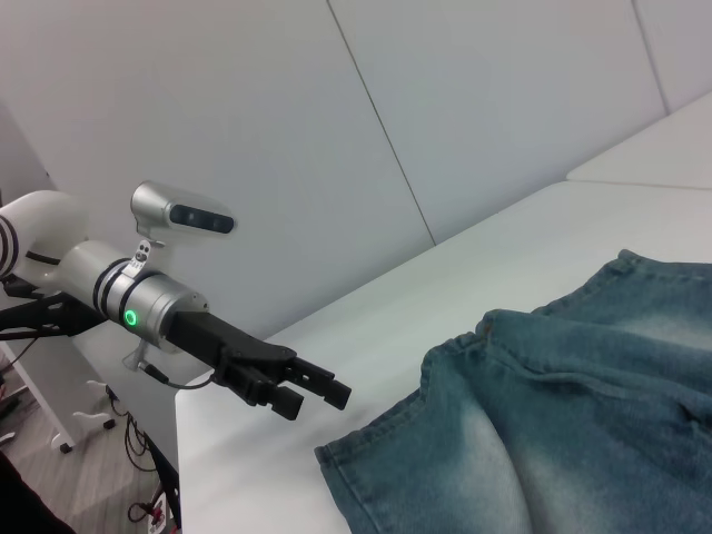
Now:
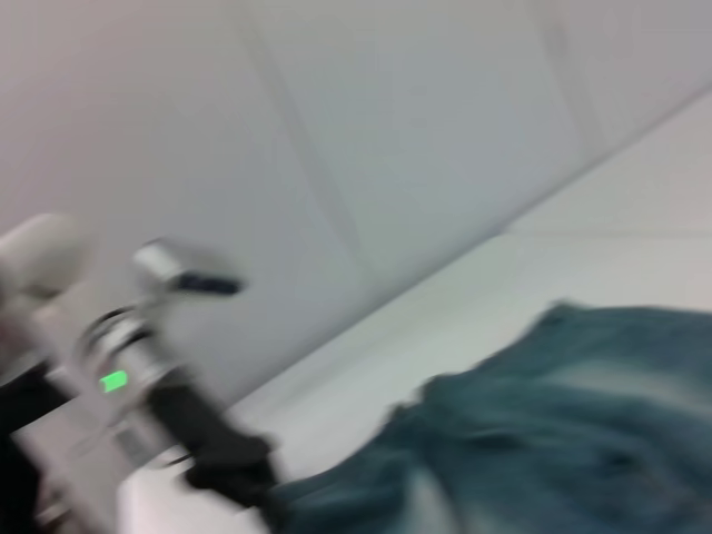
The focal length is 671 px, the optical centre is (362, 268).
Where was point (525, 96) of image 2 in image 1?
[608, 32]
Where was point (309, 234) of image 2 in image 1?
[370, 164]
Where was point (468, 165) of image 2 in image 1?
[540, 102]
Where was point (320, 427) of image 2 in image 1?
[372, 357]
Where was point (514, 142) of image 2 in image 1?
[591, 81]
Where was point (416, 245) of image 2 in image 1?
[477, 183]
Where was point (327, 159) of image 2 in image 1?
[394, 87]
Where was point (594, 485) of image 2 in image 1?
[663, 438]
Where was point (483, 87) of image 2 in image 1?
[564, 19]
